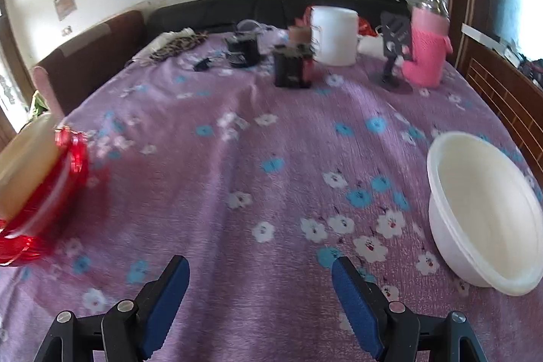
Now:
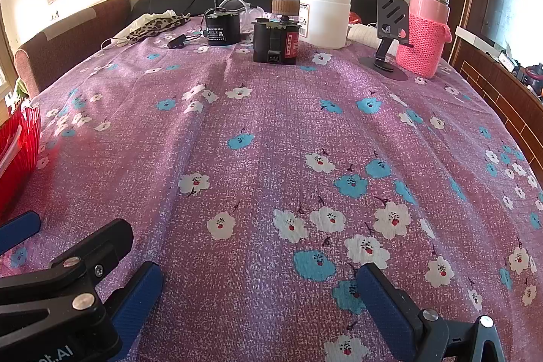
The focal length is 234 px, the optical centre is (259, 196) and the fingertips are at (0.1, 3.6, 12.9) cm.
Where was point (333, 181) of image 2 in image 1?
[345, 194]
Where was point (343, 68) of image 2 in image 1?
[353, 89]
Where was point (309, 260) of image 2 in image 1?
[328, 254]
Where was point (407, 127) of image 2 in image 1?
[407, 144]
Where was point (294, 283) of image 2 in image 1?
[317, 271]
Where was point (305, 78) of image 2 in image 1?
[321, 102]
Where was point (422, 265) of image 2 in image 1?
[414, 258]
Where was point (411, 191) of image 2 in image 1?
[407, 199]
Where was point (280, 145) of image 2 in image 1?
[304, 167]
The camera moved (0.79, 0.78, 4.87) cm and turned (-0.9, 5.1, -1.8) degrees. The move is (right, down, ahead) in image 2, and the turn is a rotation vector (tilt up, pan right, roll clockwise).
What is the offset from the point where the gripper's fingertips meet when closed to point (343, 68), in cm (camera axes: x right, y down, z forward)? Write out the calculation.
In image 1: (353, 89)
Lens distortion: too large to triangulate
Depth: about 23.8 cm
Right of the camera: about 10.1 cm
Down from the camera: about -15.5 cm
From the fingertips = (right, down, depth) - fingertips = (10.1, -15.5, 23.8) - (0.1, 3.6, 12.9) = (10.0, -19.1, 10.9) cm
Is that point where the fingertips would close? no
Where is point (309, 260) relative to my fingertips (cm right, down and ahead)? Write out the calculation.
In image 1: (328, 254)
Lens distortion: small
Corrected for the turn = (328, 254) rotated by (0.9, -5.1, 1.8) degrees = (304, 251)
Shift in y = 251 - 260 = -9 px, too small to triangulate
Depth: about 11.7 cm
Right of the camera = (x - centre x) * depth / focal length = (309 - 259) * 11.7 / 234 = 2.5 cm
Down from the camera = (y - centre y) * depth / focal length = (260 - 196) * 11.7 / 234 = 3.2 cm
From the fingertips = (right, down, depth) - fingertips = (2.5, 3.2, 11.7) - (0.1, 3.6, 12.9) = (2.4, -0.4, -1.2) cm
Is that point where the fingertips would close? maybe
